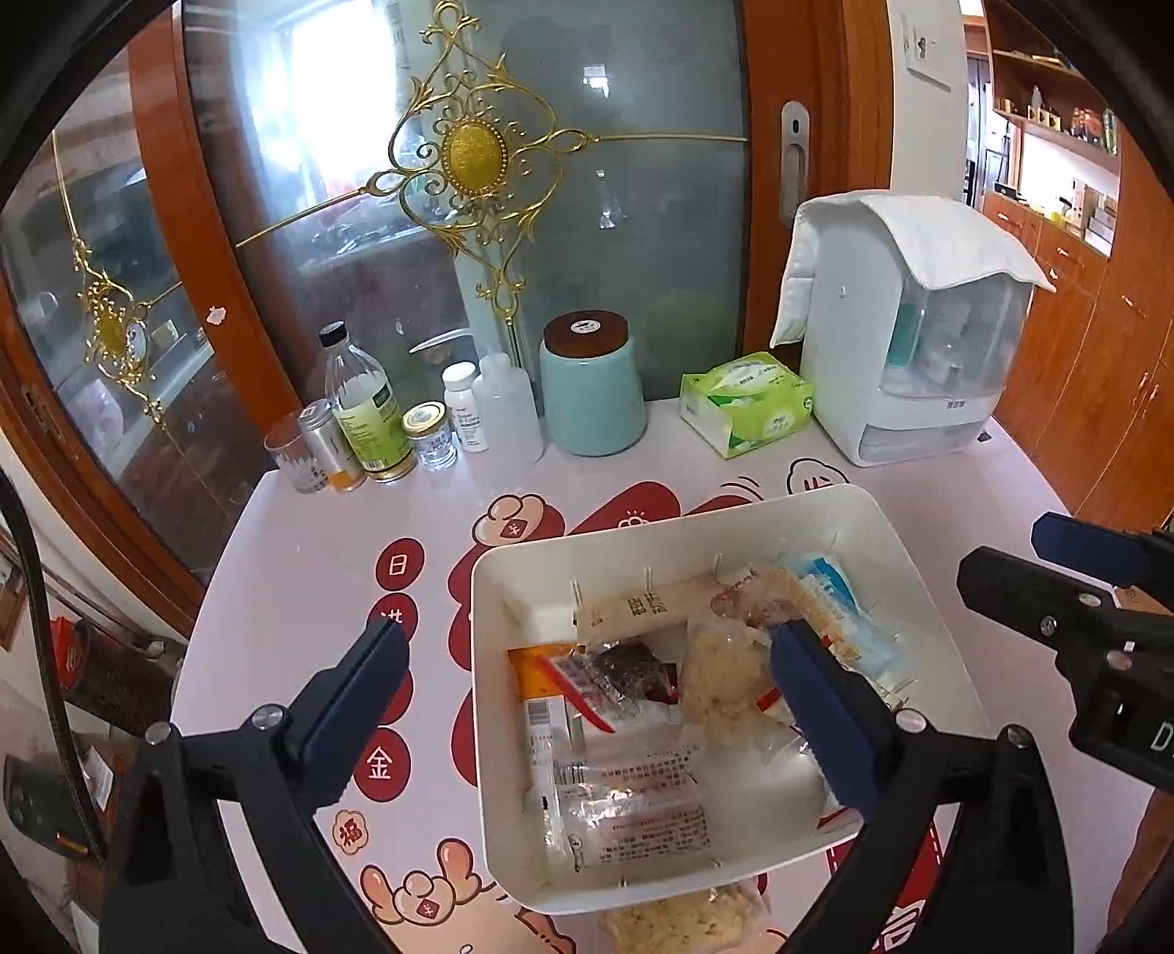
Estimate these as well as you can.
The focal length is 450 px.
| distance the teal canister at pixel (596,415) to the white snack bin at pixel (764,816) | 0.39 metres |
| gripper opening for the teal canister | 0.10 metres |
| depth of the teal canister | 0.46 metres |
